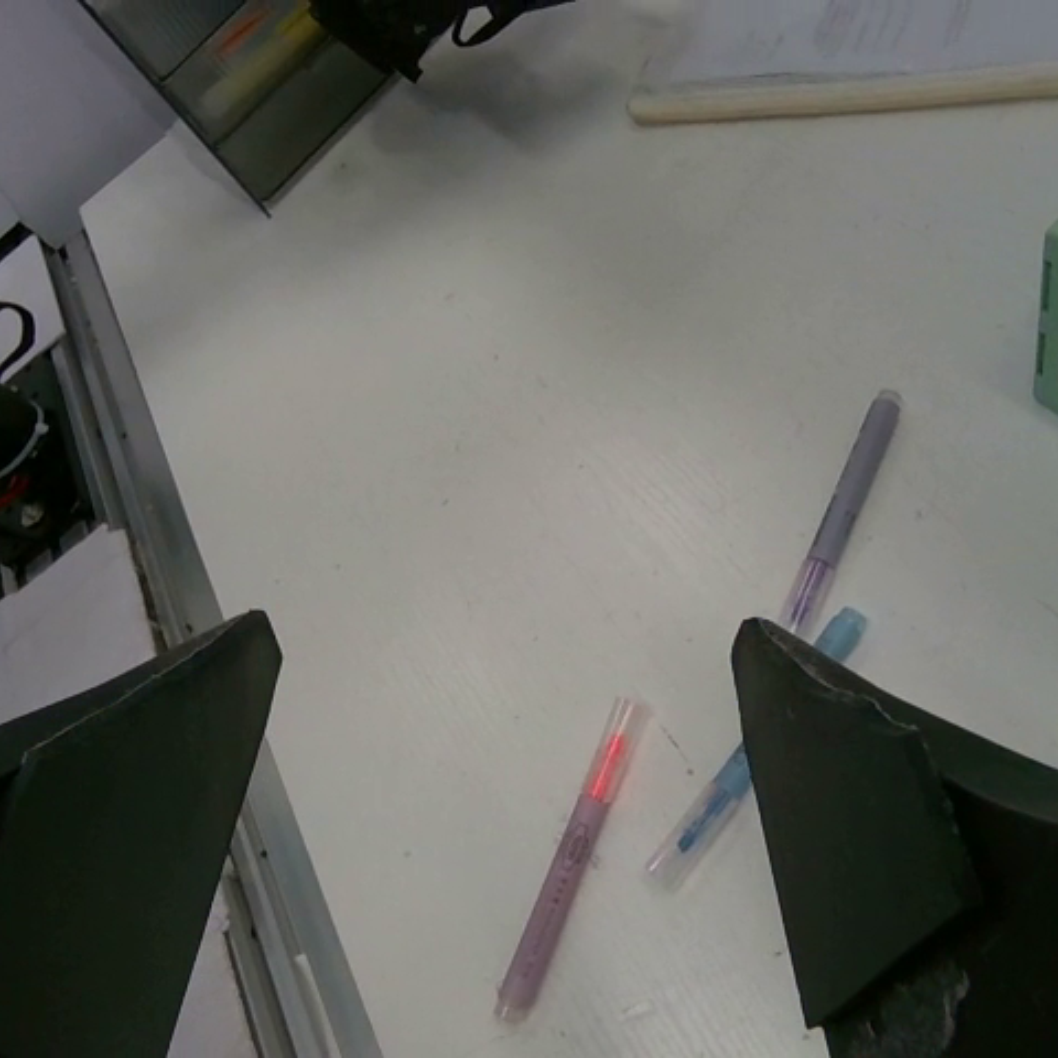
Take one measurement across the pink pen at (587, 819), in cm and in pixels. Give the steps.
True span ≈ 12.2 cm
Edge pixels: (507, 1019), (635, 702)
Span in the image = √((635 - 507)² + (1019 - 702)²) = 342 px
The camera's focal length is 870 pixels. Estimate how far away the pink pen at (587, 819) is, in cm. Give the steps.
Distance = focal length × true span / span in the image = 870 × 12.2 / 342 = 31.0 cm
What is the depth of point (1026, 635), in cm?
29.3
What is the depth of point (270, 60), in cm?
60.0
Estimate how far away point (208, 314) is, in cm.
60.8
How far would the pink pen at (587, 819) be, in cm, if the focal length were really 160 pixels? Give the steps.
Distance = focal length × true span / span in the image = 160 × 12.2 / 342 = 5.7 cm
